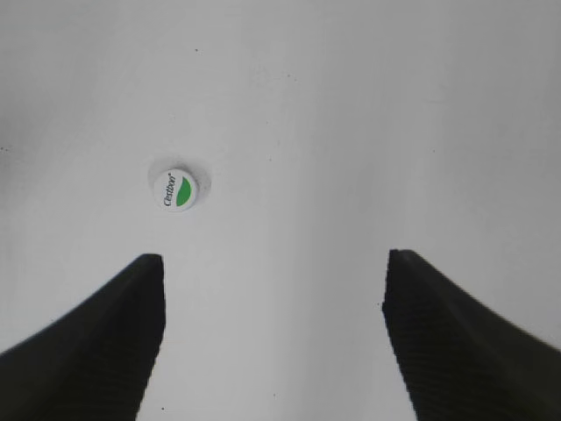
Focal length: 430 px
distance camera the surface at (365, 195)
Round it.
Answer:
Somewhere near 0.32 meters.
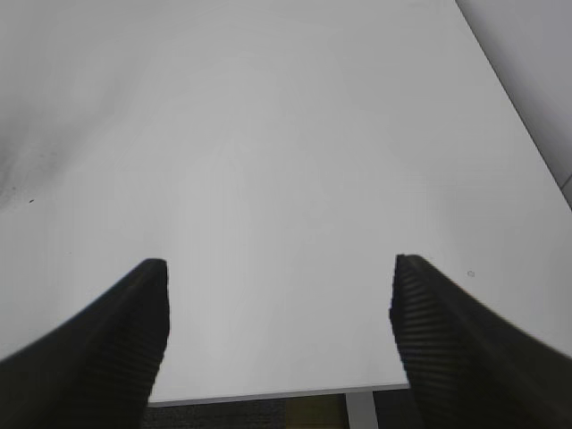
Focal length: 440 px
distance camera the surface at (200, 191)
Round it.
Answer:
Somewhere near 0.42 meters.
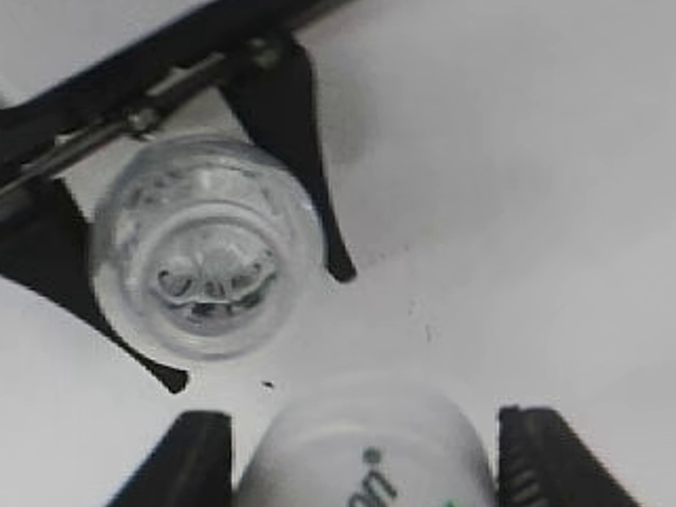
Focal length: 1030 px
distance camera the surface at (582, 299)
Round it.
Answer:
Somewhere near 0.38 meters.
